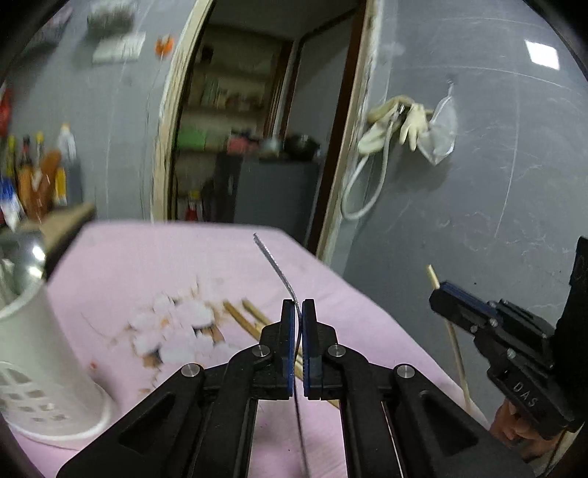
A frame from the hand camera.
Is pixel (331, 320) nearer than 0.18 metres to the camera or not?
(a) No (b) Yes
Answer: a
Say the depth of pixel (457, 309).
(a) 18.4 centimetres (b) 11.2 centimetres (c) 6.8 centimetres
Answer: b
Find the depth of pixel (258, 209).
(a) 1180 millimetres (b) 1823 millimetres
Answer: a
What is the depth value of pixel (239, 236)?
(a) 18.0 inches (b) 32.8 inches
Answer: a
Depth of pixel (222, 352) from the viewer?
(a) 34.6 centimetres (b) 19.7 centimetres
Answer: b
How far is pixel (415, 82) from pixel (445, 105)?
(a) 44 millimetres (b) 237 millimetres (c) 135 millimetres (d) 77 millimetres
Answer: b
